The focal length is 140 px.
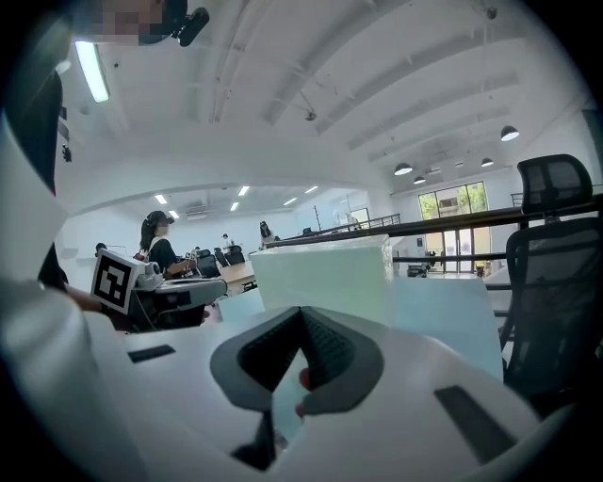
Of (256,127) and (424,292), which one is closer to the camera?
(424,292)

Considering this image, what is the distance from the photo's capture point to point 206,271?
284.5 centimetres

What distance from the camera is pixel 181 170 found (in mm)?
1749

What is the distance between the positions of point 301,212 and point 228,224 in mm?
3290

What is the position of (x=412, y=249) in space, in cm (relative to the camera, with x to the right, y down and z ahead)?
(609.9, 75.0, 659.4)

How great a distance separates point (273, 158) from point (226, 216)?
417.1cm

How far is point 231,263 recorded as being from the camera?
251.8cm

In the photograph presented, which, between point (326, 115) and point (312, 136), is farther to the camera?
point (312, 136)

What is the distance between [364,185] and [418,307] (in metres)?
5.119

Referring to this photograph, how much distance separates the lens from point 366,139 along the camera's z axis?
3.731m

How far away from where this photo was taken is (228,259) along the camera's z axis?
8.242 feet

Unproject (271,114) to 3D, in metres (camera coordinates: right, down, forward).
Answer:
(-0.625, -2.606, 2.434)

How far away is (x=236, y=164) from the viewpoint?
229.5 centimetres

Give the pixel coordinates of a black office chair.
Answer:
[557,282]

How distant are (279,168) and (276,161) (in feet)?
0.523

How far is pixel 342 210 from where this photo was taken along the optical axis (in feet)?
17.954

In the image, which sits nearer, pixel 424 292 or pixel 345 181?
pixel 424 292

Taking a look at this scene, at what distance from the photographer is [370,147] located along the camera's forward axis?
421.4 centimetres
